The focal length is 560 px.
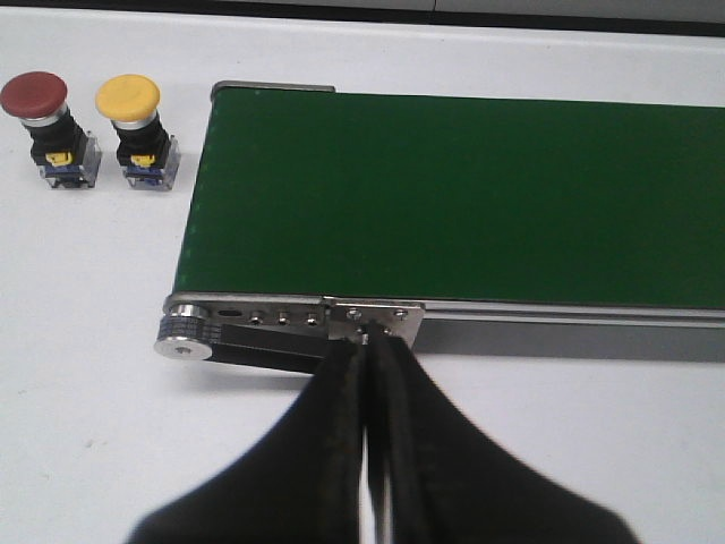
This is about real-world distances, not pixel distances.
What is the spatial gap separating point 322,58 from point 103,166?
0.201 m

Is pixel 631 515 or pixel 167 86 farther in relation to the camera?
pixel 167 86

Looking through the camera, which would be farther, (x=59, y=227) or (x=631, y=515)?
(x=59, y=227)

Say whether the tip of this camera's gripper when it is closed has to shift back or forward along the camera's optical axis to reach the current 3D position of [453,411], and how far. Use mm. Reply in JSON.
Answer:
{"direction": "back", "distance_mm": 34}

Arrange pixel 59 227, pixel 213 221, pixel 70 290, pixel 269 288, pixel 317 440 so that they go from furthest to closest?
pixel 59 227 > pixel 70 290 > pixel 213 221 > pixel 269 288 > pixel 317 440

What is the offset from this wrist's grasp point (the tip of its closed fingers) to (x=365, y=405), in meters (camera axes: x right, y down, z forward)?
(0.001, -0.005, -0.017)

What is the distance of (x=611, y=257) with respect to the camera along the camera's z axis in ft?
1.007

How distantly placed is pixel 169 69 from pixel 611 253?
36.8 cm

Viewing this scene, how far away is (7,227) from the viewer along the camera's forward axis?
376mm

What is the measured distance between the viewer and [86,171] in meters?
0.385

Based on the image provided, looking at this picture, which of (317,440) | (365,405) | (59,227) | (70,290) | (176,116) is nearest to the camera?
(317,440)

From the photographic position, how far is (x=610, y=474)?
31.5 cm

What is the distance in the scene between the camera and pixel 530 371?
344mm

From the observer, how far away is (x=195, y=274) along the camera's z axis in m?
0.286

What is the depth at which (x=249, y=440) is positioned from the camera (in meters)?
0.313

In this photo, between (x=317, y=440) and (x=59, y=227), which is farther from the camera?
(x=59, y=227)

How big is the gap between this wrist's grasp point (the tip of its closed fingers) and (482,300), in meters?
0.183

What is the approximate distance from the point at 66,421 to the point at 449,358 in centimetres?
22.2

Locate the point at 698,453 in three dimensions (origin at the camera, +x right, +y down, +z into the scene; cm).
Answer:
(19.2, 11.7, 32.3)

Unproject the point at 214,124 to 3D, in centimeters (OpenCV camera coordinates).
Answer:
(-9.2, -7.7, 34.6)

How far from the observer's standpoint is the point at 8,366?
0.326 metres

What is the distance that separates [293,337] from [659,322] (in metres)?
0.195

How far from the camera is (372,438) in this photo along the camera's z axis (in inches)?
4.12

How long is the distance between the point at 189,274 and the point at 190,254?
13mm

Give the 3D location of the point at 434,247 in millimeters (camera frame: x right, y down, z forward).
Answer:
(39, -1, 305)

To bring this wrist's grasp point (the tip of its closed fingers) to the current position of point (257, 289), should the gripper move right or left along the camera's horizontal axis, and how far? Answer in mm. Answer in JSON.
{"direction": "left", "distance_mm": 53}

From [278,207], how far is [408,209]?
7.4 centimetres
